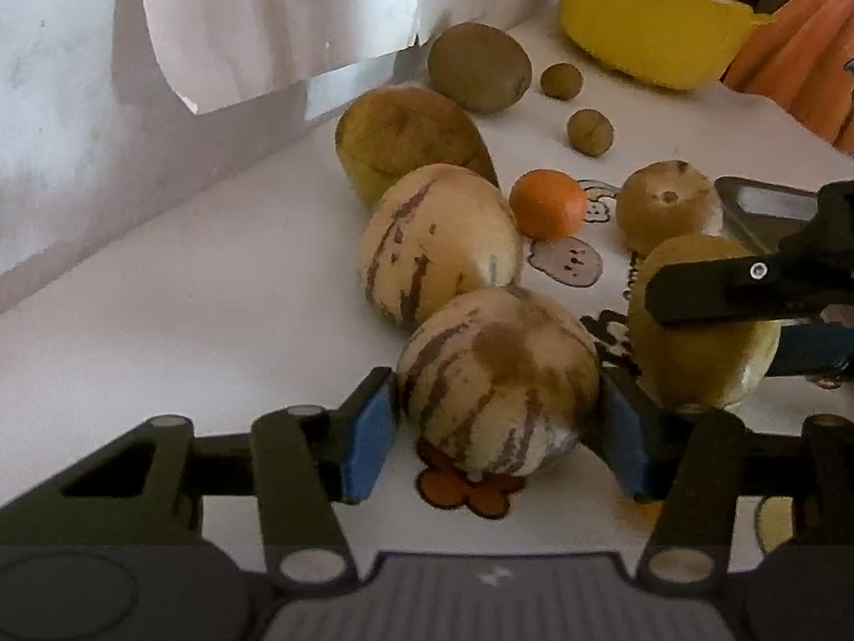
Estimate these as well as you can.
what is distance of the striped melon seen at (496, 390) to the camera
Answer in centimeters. ~13.2 centimeters
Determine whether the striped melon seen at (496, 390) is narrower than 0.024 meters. no
